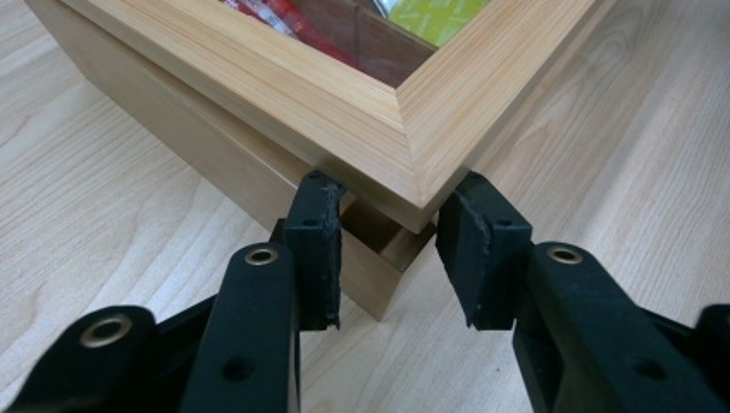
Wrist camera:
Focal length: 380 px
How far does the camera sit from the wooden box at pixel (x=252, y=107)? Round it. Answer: 4 inches.
